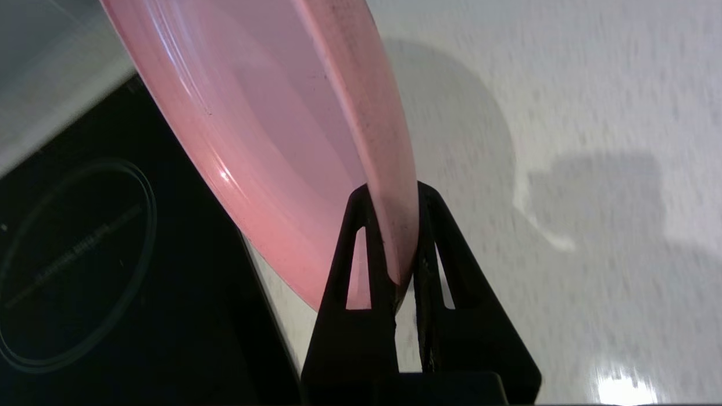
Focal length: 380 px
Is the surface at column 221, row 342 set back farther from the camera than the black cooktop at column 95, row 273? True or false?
false
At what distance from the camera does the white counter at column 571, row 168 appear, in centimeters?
Somewhere near 22.7 cm.
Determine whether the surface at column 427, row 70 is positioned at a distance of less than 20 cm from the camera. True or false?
false
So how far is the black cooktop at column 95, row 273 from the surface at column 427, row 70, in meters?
My estimate is 0.346 m.
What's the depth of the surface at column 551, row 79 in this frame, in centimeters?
25.0 cm.
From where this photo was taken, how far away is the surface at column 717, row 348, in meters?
It's about 0.177 m away.
